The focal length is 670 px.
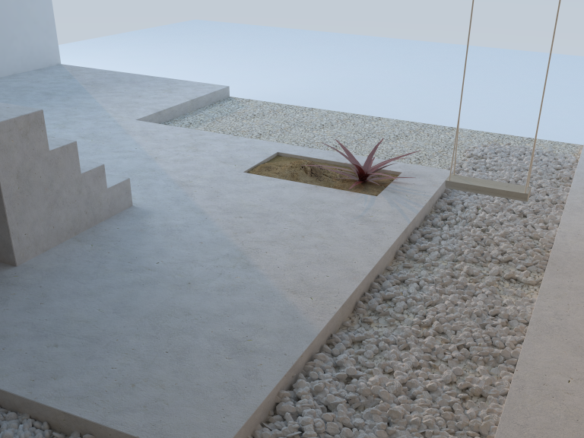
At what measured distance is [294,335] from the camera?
2907mm

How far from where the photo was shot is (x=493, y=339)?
304 centimetres

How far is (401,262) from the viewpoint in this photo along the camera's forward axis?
3818mm

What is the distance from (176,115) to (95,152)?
1.57 metres

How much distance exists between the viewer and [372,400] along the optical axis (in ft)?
8.61

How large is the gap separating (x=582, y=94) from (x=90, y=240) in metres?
9.51

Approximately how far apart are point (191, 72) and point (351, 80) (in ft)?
9.11

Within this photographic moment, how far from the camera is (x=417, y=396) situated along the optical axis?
2.64 meters

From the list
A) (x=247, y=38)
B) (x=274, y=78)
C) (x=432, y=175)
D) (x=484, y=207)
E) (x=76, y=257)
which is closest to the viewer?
(x=76, y=257)

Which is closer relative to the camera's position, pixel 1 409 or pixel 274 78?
pixel 1 409

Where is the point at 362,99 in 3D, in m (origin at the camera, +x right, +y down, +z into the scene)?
(1.08, -1.82, 10.34)

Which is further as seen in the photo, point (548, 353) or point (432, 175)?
point (432, 175)

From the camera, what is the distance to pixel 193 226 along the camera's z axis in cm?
399

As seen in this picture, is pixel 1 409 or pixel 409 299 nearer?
pixel 1 409

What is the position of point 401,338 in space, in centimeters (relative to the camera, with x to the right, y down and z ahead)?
(50, 54, 303)

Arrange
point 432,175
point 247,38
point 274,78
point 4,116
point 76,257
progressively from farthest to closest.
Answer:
point 247,38, point 274,78, point 432,175, point 76,257, point 4,116

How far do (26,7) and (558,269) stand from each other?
6610 millimetres

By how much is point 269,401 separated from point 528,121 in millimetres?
7852

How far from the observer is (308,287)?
3306 mm

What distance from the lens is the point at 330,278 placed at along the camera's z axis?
3.39 metres

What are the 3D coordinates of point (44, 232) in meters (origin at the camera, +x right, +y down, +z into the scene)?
(-1.31, 0.07, 3.63)

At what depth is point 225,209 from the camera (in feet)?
13.9

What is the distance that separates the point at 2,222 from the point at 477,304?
2401 mm
